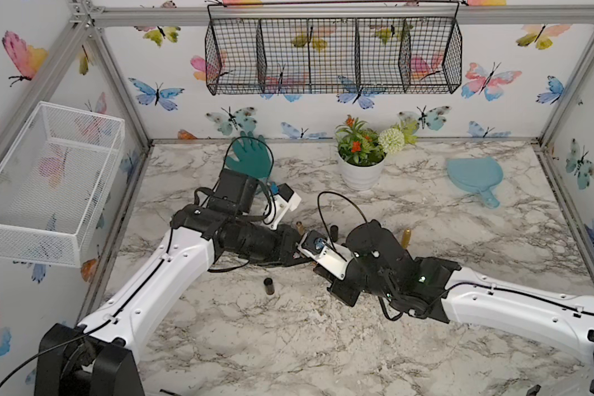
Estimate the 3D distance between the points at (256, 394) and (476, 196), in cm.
70.2
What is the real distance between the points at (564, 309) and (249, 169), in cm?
86.6
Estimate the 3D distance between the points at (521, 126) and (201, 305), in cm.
100.5
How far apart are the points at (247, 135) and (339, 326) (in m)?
0.61
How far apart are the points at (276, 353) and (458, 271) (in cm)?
45.7
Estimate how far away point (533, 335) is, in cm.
50.2
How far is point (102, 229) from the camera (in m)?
1.07
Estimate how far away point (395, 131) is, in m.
1.01
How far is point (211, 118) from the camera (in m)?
1.22
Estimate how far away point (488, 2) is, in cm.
95.4
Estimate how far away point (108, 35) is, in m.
1.01
